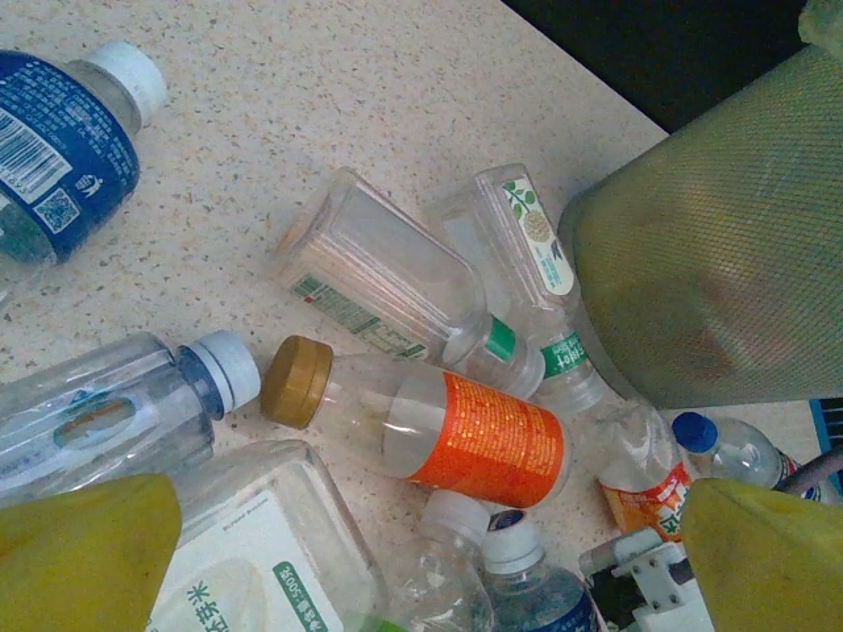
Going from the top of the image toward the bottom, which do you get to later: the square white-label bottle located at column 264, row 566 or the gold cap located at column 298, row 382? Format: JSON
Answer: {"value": "the square white-label bottle"}
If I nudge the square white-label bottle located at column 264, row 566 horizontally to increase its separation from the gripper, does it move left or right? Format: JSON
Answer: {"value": "left"}
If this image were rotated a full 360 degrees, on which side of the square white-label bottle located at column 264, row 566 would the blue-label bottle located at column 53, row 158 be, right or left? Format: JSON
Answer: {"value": "left"}
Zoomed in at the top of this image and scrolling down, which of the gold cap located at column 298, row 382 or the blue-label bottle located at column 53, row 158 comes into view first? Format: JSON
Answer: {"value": "the blue-label bottle"}
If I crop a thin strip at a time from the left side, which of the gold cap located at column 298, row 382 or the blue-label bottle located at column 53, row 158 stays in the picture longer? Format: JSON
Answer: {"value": "the gold cap"}
